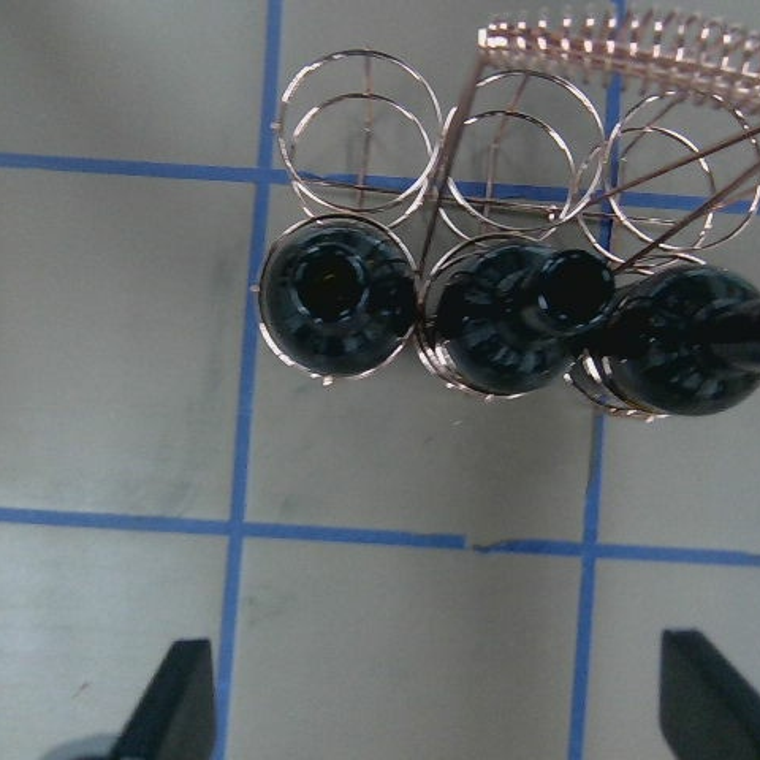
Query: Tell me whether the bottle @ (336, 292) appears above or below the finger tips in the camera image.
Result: above
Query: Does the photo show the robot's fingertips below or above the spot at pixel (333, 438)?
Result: below
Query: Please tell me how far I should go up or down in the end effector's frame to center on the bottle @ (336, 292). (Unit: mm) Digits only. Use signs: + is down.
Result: -80
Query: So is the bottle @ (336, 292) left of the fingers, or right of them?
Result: left
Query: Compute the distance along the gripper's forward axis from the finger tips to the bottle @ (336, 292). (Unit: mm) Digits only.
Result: 89
